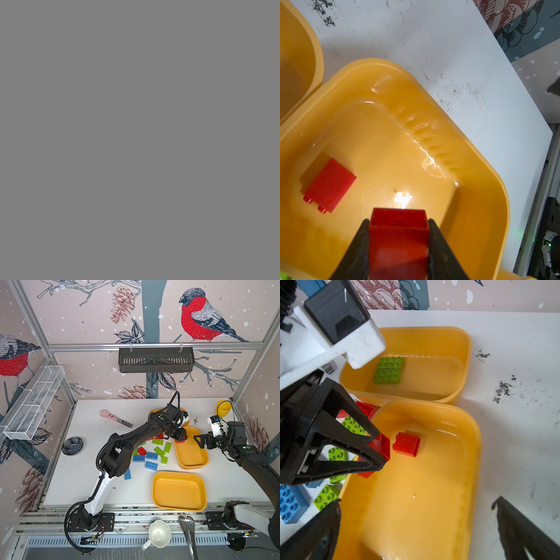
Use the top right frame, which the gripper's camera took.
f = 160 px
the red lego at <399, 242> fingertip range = 1.5 cm
